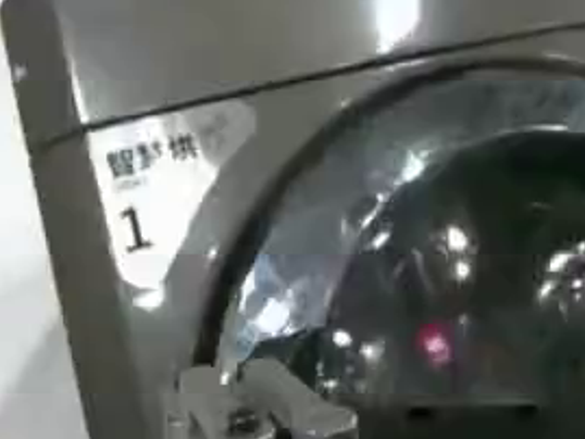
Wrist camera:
nearer to lens (the spot at pixel (525, 290) / the spot at pixel (11, 144)) = The spot at pixel (525, 290).
farther from camera (the spot at pixel (11, 268) vs the spot at pixel (466, 81)) = The spot at pixel (11, 268).
viewer distance to the spot at pixel (573, 292) = 58.6 cm.
